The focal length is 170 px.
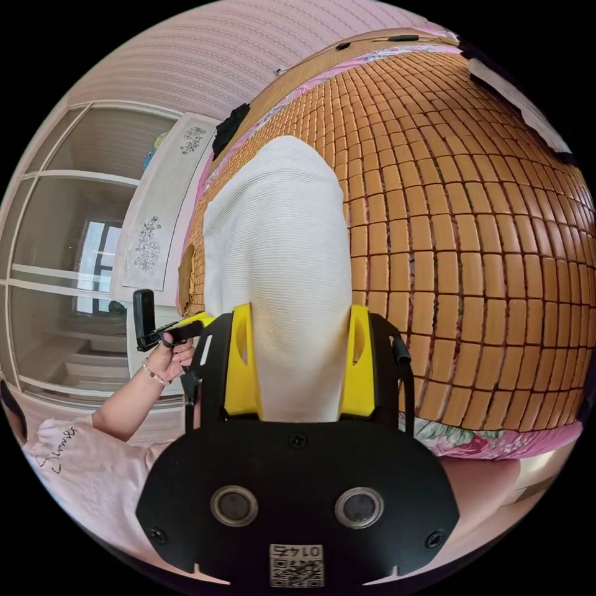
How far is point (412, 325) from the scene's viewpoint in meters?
0.162

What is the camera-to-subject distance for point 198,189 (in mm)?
1187

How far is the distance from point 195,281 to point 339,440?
0.888 metres

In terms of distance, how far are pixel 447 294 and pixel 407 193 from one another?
0.132 m

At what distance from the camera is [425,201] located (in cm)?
15.0

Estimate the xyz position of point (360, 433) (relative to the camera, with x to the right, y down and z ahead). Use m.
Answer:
(0.020, 0.042, 0.045)

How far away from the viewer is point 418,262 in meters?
0.160

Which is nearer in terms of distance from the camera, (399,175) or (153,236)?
(399,175)

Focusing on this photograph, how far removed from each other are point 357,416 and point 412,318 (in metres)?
0.147

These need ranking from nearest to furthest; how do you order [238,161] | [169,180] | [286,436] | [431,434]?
[286,436] < [431,434] < [238,161] < [169,180]

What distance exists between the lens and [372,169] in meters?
0.196

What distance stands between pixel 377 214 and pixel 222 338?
0.223m

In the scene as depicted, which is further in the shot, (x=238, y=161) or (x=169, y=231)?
(x=169, y=231)

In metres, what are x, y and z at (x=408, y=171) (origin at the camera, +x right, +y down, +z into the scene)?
(0.144, -0.175, 0.159)

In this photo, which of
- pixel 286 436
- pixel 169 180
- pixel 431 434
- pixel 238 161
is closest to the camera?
pixel 286 436

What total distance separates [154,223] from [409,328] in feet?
5.658

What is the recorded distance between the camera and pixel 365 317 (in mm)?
100

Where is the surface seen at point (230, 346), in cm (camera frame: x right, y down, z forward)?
(-3.6, 2.1, 8.3)

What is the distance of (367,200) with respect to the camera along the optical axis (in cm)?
20.4

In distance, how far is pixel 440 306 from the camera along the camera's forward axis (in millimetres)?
142

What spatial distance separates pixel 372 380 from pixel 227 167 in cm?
109.3

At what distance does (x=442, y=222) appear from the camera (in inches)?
5.45

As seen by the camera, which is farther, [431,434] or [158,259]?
[158,259]
